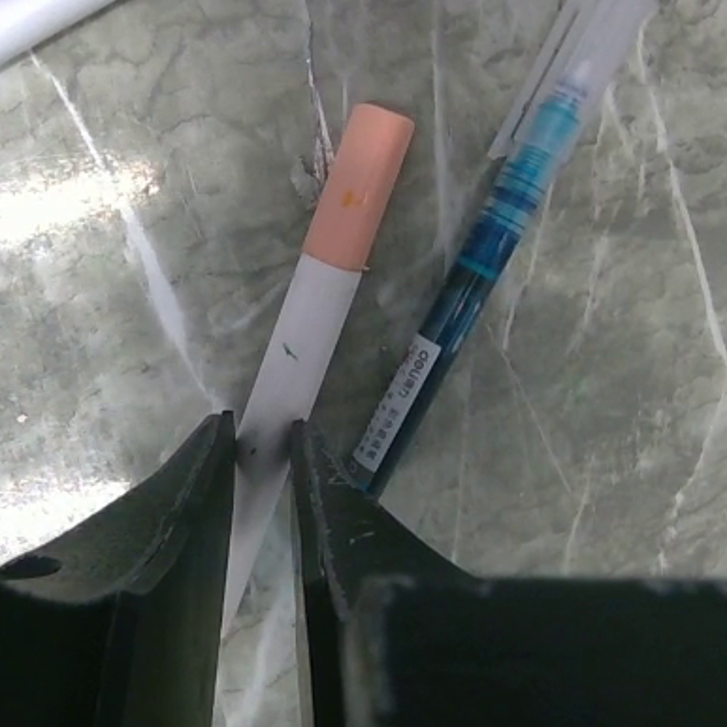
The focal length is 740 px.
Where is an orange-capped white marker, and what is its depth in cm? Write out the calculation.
Location: (377, 134)
Edge pixels: (266, 356), (323, 376)
Size in pixels = sqrt((323 - 266)**2 + (376 - 356)**2) = 60 px
Physical size ~ 1.2 cm
Distance from the camera = focal length * physical size / size in pixels = 740 * 1.2 / 60 = 14.8 cm
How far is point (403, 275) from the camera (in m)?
0.154
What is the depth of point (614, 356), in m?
0.164
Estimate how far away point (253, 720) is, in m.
0.179
